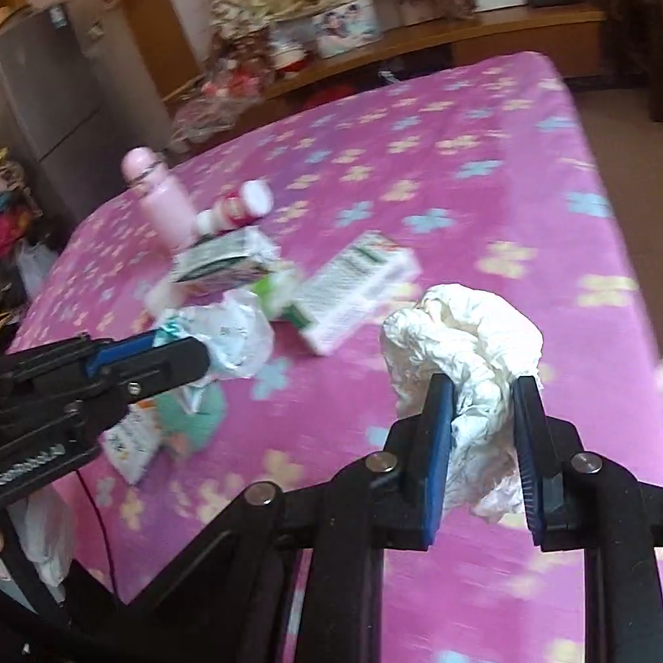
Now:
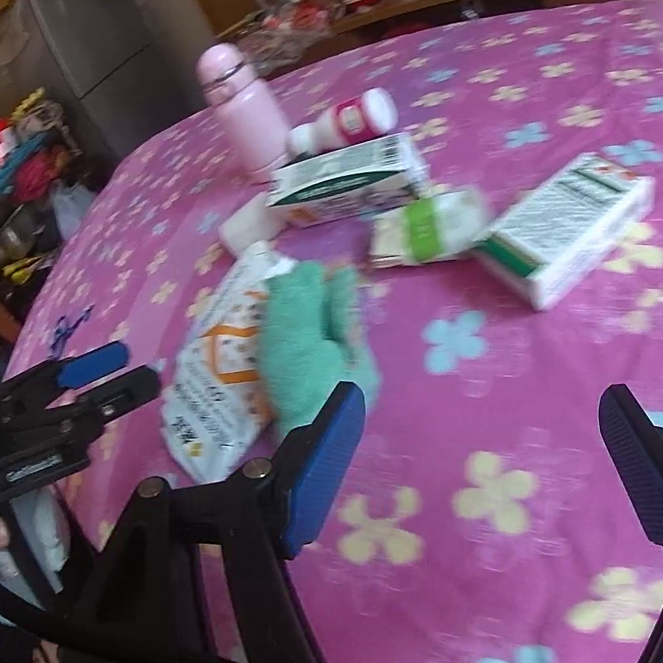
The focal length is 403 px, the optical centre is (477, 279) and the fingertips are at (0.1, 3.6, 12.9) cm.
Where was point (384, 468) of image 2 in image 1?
[222, 461]
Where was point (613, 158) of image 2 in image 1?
[406, 229]
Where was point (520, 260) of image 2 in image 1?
[301, 321]
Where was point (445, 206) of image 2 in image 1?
[278, 281]
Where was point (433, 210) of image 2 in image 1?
[270, 284]
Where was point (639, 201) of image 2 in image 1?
[404, 267]
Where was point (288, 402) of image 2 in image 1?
[176, 422]
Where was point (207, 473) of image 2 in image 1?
[130, 471]
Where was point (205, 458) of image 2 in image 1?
[130, 460]
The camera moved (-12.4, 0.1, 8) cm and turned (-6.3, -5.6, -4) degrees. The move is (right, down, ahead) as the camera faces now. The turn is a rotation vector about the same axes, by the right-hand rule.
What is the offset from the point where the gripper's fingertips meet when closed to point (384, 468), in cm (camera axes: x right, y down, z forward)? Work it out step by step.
Match in image 1: (222, 461)
Lens distortion: too large to triangulate
Depth ≈ 18.1 cm
Right of the camera ≈ -4.7 cm
Down from the camera ≈ 9.4 cm
From the fingertips = (right, down, depth) - fingertips = (-4.7, 9.4, 18.1) - (0.1, 3.6, 12.9) = (-4.8, 5.8, 5.2) cm
Between the fingers? no
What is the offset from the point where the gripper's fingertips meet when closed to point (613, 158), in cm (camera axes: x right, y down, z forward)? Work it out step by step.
Match in image 1: (406, 229)
Lens distortion: noticeable, but triangulation still works here
Corrected for the turn = (406, 229) rotated by (6.3, 5.6, 4) degrees = (450, 181)
Disparity in x = 450 - 613 = -163 px
Pixels from centre = 450 - 477 = -27 px
Depth = (focal length × move right - pixels from centre × move ahead) / disparity = (403 × (-12.4) - (-27) × 8) / (-163) = (-4997.2 - (-216)) / (-163) = -4781.2 / (-163) = 29.3 cm
Right of the camera ≈ 10.6 cm
Down from the camera ≈ -9.5 cm
From the fingertips = (right, down, depth) - fingertips = (10.6, -9.5, 29.3) - (0.1, 3.6, 12.9) = (10.5, -13.1, 16.4) cm
Between the fingers? no
